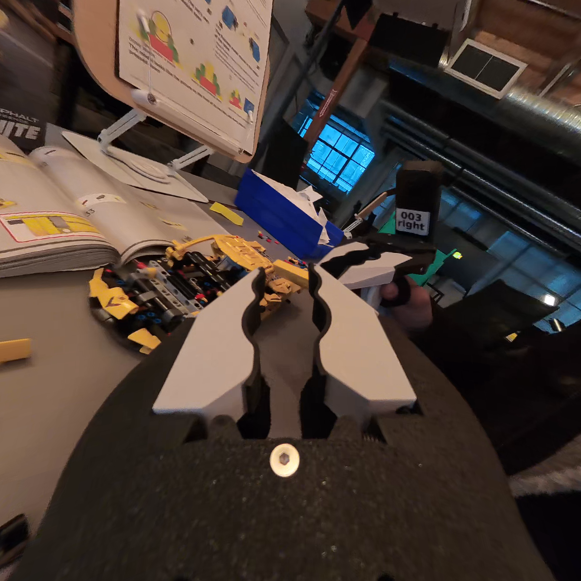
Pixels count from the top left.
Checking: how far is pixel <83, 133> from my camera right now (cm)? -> 203.6 cm
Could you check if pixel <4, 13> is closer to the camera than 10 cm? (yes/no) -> No
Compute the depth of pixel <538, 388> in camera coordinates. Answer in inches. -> 10.1 in
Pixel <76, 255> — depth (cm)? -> 20.2 cm
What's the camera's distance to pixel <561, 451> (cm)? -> 20.9 cm
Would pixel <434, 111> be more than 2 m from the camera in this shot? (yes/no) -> Yes
